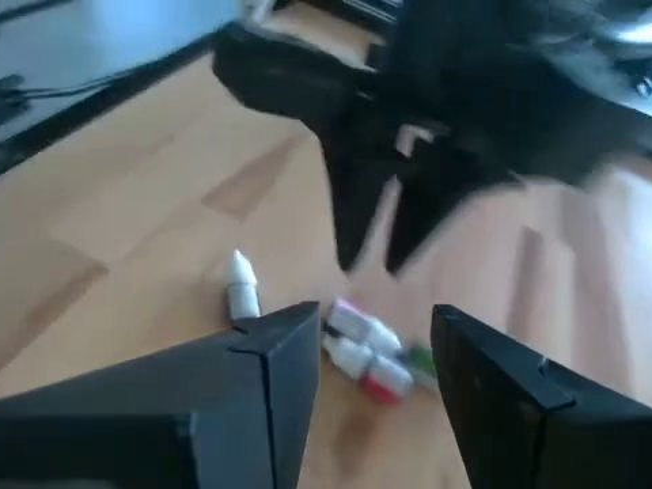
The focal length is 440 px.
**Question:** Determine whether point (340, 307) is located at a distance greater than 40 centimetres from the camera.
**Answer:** No.

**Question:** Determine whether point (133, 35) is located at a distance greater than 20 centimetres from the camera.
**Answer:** Yes.

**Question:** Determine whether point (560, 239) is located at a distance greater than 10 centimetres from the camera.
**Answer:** Yes.

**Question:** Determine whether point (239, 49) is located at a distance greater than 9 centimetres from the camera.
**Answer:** Yes.

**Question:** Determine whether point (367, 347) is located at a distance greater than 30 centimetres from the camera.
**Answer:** No.

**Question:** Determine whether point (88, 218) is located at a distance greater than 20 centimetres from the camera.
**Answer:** Yes.

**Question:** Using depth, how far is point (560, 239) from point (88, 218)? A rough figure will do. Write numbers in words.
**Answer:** Thirty-five centimetres.

